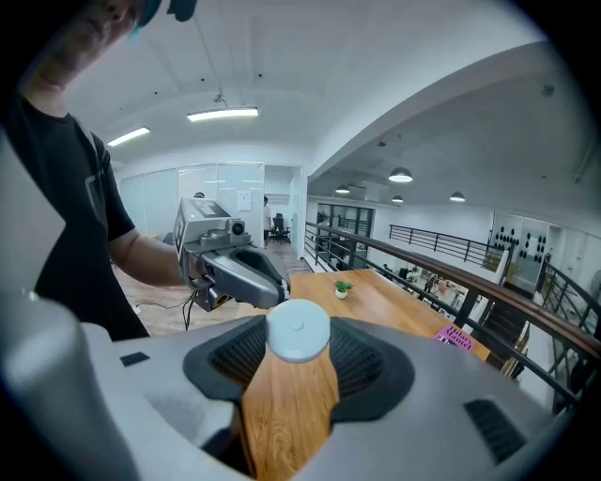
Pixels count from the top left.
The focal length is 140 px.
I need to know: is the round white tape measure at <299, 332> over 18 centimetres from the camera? no
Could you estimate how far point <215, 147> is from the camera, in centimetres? 272.4 centimetres
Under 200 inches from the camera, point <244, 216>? yes
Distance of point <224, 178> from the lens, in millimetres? 2981 millimetres
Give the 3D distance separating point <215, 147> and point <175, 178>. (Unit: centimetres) 128.8 centimetres
